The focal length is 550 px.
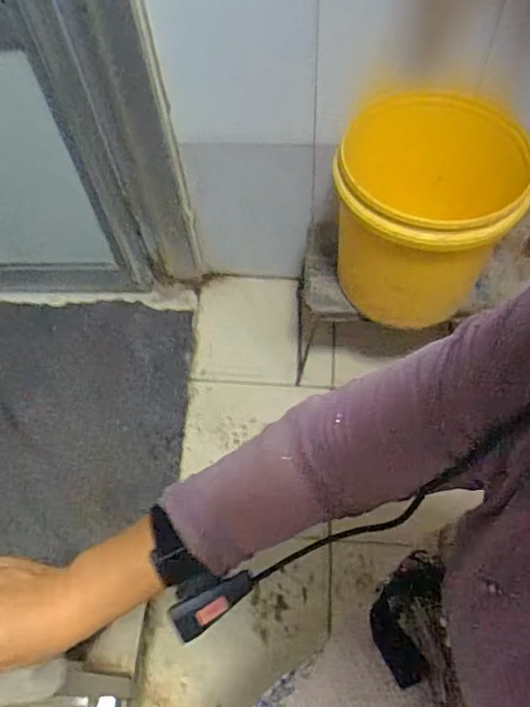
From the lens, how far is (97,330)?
1178mm

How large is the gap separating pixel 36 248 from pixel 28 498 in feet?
1.64

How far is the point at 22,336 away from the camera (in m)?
1.16

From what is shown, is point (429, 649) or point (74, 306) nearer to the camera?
point (429, 649)

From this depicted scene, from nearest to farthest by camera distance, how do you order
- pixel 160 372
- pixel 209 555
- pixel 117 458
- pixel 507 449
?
pixel 507 449
pixel 209 555
pixel 117 458
pixel 160 372

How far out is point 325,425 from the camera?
399mm

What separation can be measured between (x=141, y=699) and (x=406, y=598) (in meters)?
0.57

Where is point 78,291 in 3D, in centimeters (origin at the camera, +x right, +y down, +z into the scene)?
(-40.7, -13.6, 122.0)

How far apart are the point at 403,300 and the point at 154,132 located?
51.7 centimetres

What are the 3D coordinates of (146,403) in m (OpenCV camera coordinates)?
(-0.232, 0.098, 1.096)

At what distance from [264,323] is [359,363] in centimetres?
23.6

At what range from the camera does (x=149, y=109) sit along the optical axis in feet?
3.06

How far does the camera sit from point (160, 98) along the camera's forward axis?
92.1 cm

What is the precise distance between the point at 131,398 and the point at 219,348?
0.21 m

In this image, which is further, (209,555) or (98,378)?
(98,378)

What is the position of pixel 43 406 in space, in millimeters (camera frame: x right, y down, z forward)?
(-427, 102, 1078)

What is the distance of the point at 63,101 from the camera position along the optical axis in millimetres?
875

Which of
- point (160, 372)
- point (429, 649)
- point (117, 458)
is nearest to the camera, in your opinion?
point (429, 649)

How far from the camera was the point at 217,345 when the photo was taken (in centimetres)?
117.5

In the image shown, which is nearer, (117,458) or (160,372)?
(117,458)

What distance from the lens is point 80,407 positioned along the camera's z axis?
1080mm

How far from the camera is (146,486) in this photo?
1.00m

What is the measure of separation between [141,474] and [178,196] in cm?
52.4
